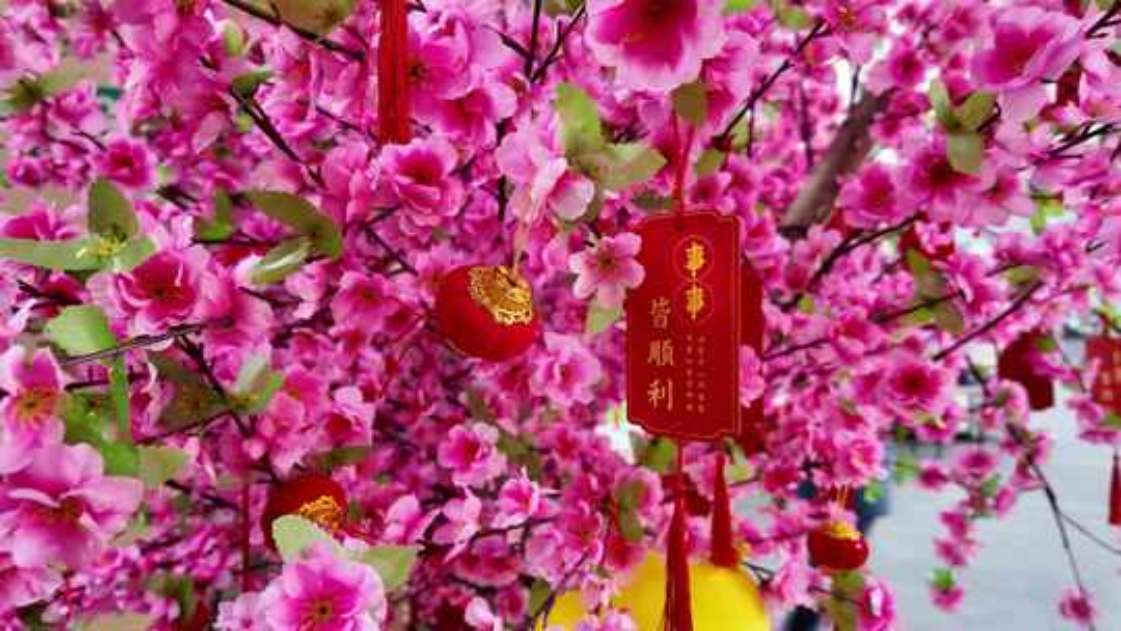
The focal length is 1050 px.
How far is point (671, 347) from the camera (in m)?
0.45
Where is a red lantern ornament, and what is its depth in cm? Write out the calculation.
Location: (486, 312)
Edge pixels: (441, 285), (534, 341)
Span in the image = sqrt((534 - 441)^2 + (341 - 285)^2) = 109 px
True span: about 4.1 cm
Distance = focal length * true span / span in the image = 1050 * 4.1 / 109 = 39.5 cm
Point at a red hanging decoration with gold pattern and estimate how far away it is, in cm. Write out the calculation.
Location: (686, 328)
Edge pixels: (681, 439), (690, 212)
Span in the image = sqrt((690 - 681)^2 + (439 - 212)^2) = 227 px
True span: about 9.6 cm
Distance = focal length * true span / span in the image = 1050 * 9.6 / 227 = 44.4 cm
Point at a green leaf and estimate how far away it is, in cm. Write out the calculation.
Location: (299, 218)
Edge pixels: (248, 191), (341, 245)
Span in the image = sqrt((341 - 248)^2 + (245 - 191)^2) = 108 px
True span: about 4.2 cm
Distance = focal length * true span / span in the image = 1050 * 4.2 / 108 = 40.8 cm
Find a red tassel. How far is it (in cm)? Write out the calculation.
Location: (723, 522)
Edge pixels: (719, 455), (725, 565)
Span in the image = sqrt((725 - 719)^2 + (565 - 455)^2) = 110 px
True span: about 5.7 cm
Distance = focal length * true span / span in the image = 1050 * 5.7 / 110 = 54.4 cm
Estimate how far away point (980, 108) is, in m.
0.44
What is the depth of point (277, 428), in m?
0.47
